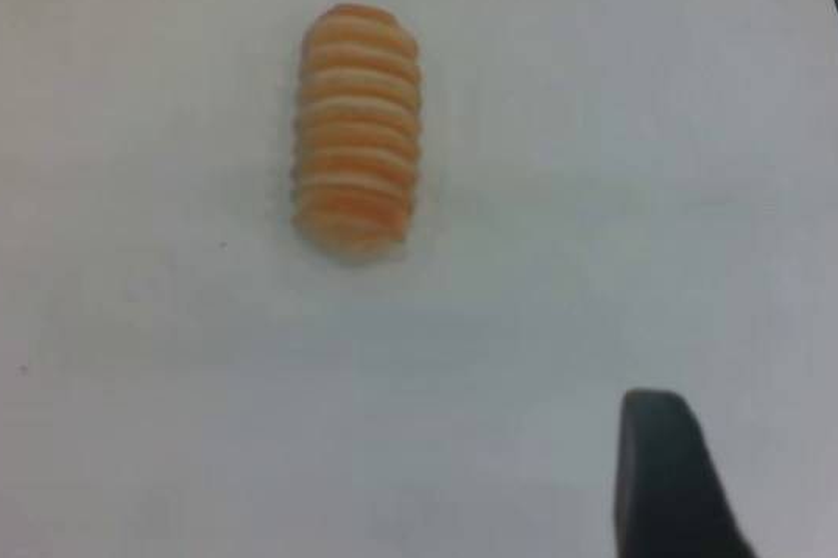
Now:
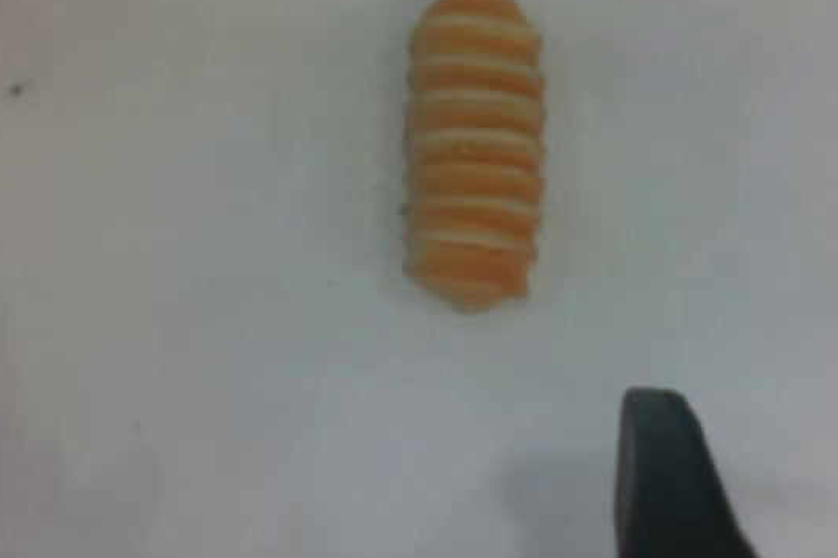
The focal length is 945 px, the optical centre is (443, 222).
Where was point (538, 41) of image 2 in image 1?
[414, 45]
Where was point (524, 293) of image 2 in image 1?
[402, 239]
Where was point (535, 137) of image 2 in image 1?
[412, 114]
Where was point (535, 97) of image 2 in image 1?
[412, 83]
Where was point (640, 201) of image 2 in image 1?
[507, 181]
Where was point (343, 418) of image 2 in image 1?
[228, 358]
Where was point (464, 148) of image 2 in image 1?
[348, 112]
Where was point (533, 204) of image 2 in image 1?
[411, 163]
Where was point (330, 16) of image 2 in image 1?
[233, 34]
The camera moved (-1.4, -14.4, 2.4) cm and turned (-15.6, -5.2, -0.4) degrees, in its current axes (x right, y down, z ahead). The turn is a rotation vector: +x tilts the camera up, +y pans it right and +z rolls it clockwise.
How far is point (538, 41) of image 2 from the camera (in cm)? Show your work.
Match in image 1: (414, 45)
Lens distortion: small
With the camera's turn undone = (414, 45) rotated by (15.6, 5.2, 0.4) degrees = (504, -244)
Parallax in y = -244 - 41 = -285 px
Pixels from centre = -244 - 222 = -466 px
Depth = (focal length * move down - pixels from centre * move ahead) / parallax = (945 * (-14.4) - (-466) * 2.4) / (-285) = (-13608 - (-1118.4)) / (-285) = -12489.6 / (-285) = 43.8 cm
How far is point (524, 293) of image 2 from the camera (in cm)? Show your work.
Match in image 1: (402, 239)
Lens distortion: small
With the camera's turn undone = (402, 239) rotated by (15.6, 5.2, 0.4) degrees = (489, -24)
Parallax in y = -24 - 293 = -317 px
Pixels from centre = -24 - 222 = -246 px
Depth = (focal length * move down - pixels from centre * move ahead) / parallax = (945 * (-14.4) - (-246) * 2.4) / (-317) = (-13608 - (-590.4)) / (-317) = -13017.6 / (-317) = 41.1 cm
